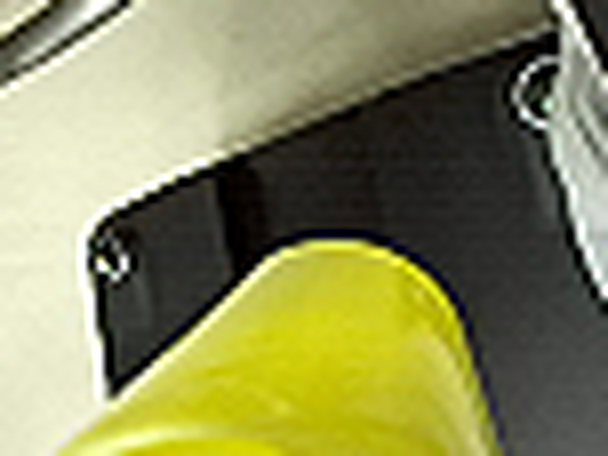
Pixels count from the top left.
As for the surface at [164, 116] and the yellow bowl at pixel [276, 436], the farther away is the surface at [164, 116].
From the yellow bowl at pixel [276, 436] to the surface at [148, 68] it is 113.7 cm.
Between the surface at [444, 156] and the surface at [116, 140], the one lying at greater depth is the surface at [116, 140].
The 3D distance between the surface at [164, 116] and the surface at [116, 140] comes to 12.4 cm.
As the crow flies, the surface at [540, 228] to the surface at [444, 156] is 10.1 cm.
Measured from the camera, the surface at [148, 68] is 118.2 cm away.
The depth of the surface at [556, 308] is 54.1 cm.
